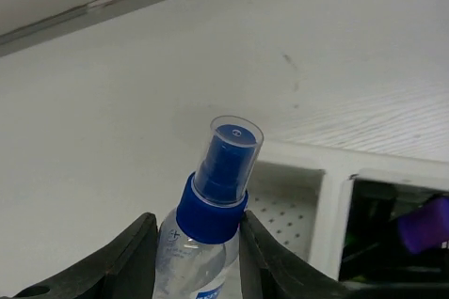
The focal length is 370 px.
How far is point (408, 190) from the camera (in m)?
0.230
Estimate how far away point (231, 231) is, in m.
0.130
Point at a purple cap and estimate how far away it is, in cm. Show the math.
Location: (437, 223)
Endpoints: (421, 208), (440, 246)
Size in pixels = sqrt((440 - 421)^2 + (246 - 208)^2) = 42 px
True size: about 2.5 cm
Depth = focal length * true size / size in pixels = 370 * 2.5 / 42 = 22.0 cm
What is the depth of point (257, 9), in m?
0.408
